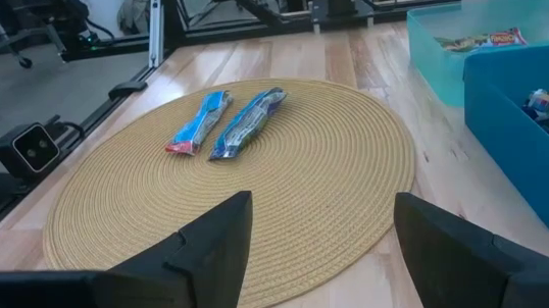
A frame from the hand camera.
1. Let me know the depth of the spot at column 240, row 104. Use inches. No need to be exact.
Looks like 18 inches.
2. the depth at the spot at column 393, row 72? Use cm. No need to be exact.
46 centimetres from the camera.
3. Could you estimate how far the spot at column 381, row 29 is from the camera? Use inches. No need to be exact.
Somewhere near 25 inches.
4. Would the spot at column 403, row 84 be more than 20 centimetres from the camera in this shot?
Yep
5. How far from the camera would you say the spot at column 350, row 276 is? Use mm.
Close to 218 millimetres.
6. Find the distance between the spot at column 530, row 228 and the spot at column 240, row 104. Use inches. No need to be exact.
Close to 14 inches.
